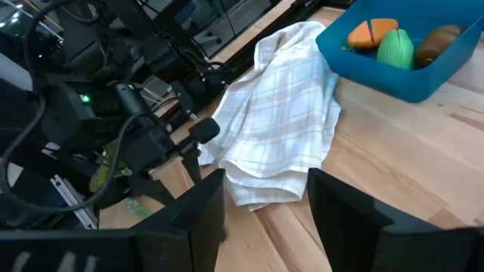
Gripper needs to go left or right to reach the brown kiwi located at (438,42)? right
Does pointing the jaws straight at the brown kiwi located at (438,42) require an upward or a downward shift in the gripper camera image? up
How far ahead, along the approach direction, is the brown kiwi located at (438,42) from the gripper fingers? 236 millimetres
